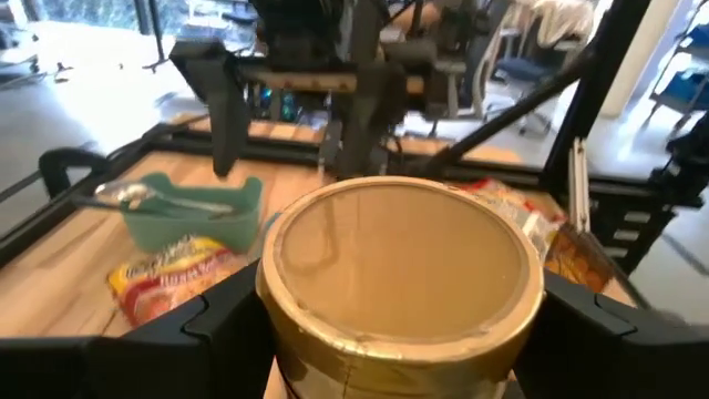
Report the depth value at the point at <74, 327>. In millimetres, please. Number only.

333

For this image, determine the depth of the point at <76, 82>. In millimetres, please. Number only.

3506

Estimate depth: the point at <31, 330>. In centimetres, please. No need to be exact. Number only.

33

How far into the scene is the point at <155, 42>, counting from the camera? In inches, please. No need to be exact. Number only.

167

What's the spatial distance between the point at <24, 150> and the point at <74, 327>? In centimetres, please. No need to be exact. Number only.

280

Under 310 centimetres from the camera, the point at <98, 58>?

no

